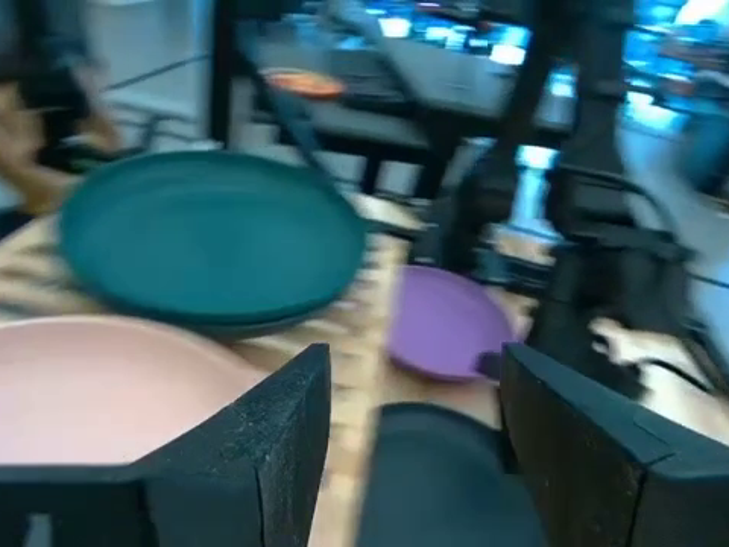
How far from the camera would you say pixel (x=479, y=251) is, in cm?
69.5
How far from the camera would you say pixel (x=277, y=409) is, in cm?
7.2
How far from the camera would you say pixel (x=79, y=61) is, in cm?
64.4
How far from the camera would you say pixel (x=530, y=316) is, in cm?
43.6
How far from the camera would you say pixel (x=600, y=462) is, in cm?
6.7
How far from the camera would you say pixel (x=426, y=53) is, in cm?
120.1
